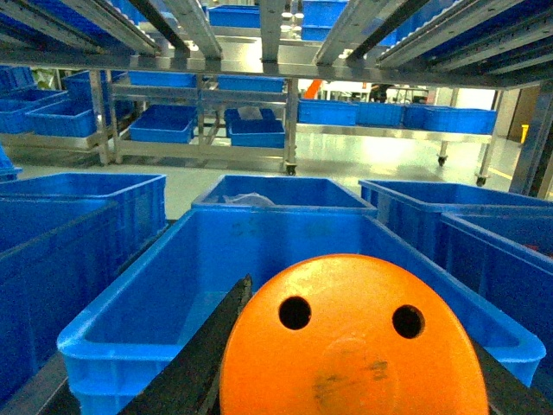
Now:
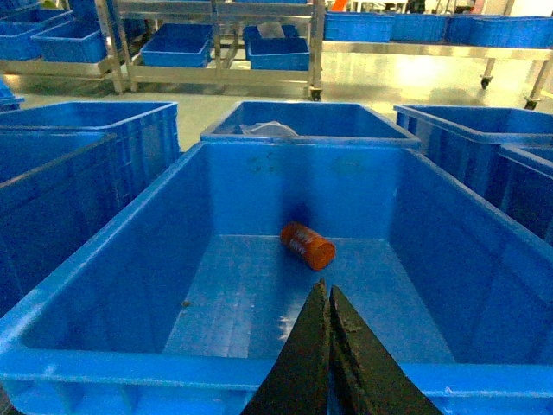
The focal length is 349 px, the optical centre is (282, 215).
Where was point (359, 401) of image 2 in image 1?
on the gripper
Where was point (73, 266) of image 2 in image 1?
[108, 297]
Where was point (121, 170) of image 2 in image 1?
[115, 234]
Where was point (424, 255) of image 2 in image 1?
hidden
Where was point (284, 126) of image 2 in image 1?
[263, 197]
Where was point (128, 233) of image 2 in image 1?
[142, 277]
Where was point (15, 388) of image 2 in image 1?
[77, 375]
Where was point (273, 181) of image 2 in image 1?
[254, 242]
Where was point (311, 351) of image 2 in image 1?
on the gripper
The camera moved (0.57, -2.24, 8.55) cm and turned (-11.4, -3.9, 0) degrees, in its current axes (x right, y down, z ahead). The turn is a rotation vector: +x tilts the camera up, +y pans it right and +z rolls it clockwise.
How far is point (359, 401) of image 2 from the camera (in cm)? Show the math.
Same point in image 1: it moves with the camera, so can't triangulate
Depth by eye ≈ 6.2 cm
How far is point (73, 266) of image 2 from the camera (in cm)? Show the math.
Same point in image 1: (108, 297)
Lens distortion: small
Corrected for the turn = (108, 297) rotated by (11.4, 3.9, 0) degrees = (141, 225)
Shift in x = 141 − 73 = 68 px
Pixels from centre = 141 − 282 = -141 px
Depth = (focal length × move right − pixels from centre × move ahead) / shift = (349 × 0.57 − (-141) × 8.55) / 68 = (198.93 − (-1205.55)) / 68 = 1404.48 / 68 = 20.7 cm
